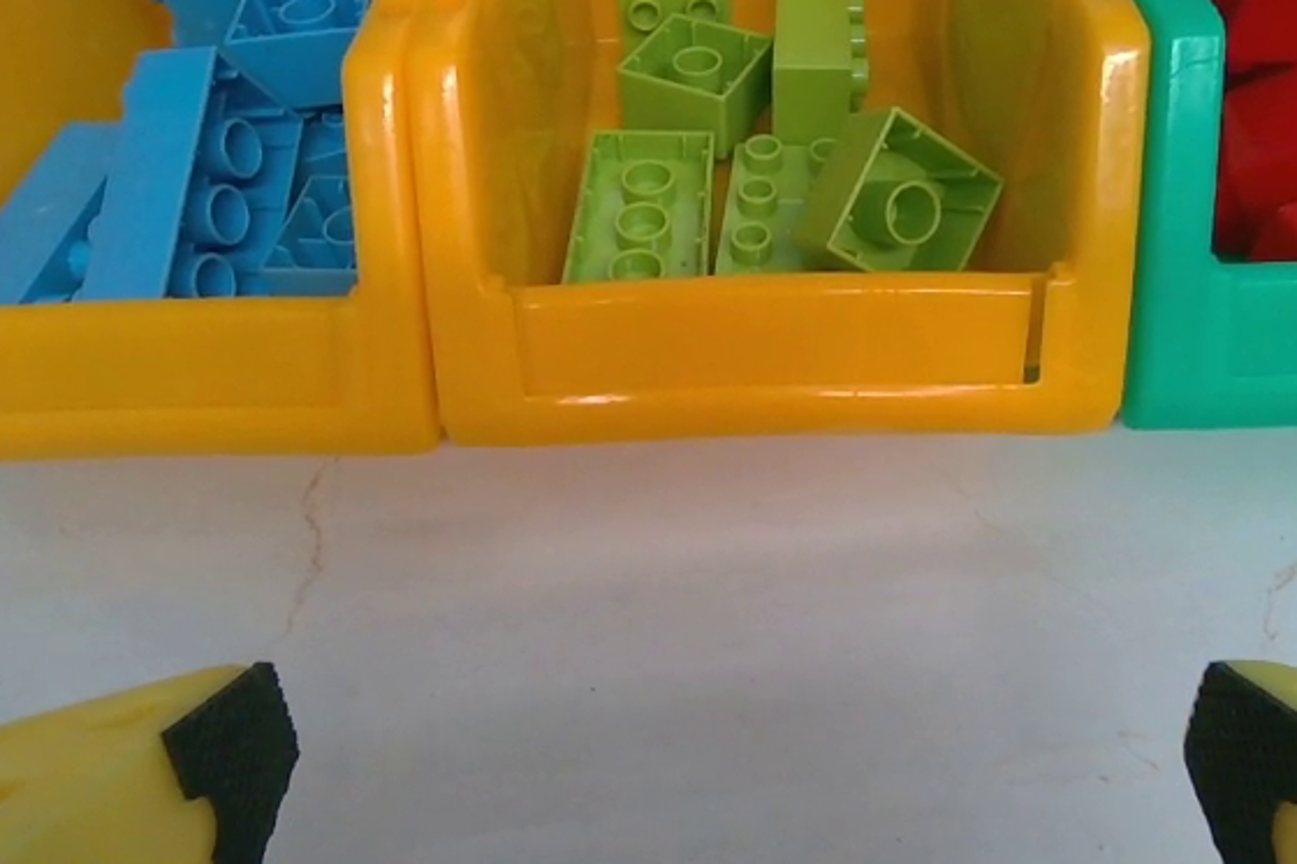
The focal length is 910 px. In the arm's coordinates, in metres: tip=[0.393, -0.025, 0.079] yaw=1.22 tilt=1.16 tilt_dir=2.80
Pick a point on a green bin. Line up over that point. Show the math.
Green bin: at (1272, 362)
Where the gripper would land: (740, 862)
Gap right in the image ≈ 0.092 m
Gap up in the image ≈ 0.067 m
Image right, in the arm's axes = (cos(yaw), sin(yaw)) = (cos(1.22), sin(1.22)) = (0.344, 0.939)
Image up, in the arm's axes = (-sin(yaw), cos(yaw)) = (-0.939, 0.344)
Move = gap right × image right + gap up × image up = 0.092 × (0.344, 0.939) + 0.067 × (-0.939, 0.344) = (-0.031, 0.109) m
Goal = tip + move = (0.393, -0.025) + (-0.031, 0.109) = (0.362, 0.084) m
Distance to move = √((-0.031)² + 0.109²) = 0.113 m
Lined up before the move (within 0.02 m)? 0.113 ≥ 0.02, so no
